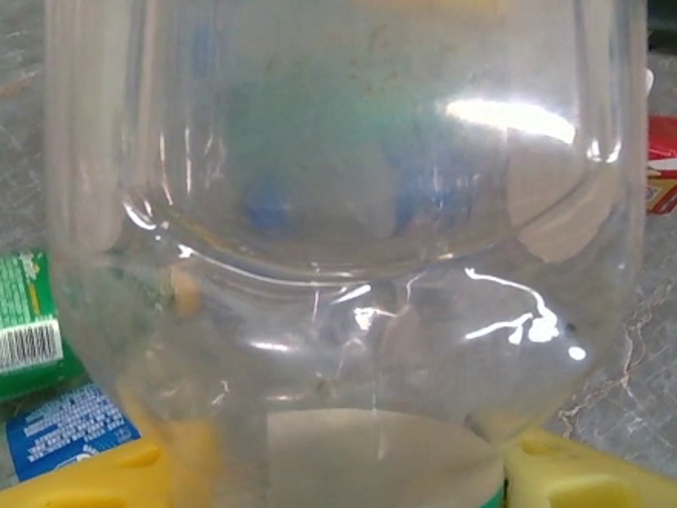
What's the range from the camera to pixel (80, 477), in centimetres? 7.4 centimetres
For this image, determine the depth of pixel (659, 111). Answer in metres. 0.484 metres
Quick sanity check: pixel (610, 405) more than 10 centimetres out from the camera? yes
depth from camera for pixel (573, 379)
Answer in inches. 13.0 inches
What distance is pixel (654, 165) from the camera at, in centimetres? 37.1 centimetres
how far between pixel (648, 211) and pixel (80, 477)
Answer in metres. 0.412 metres
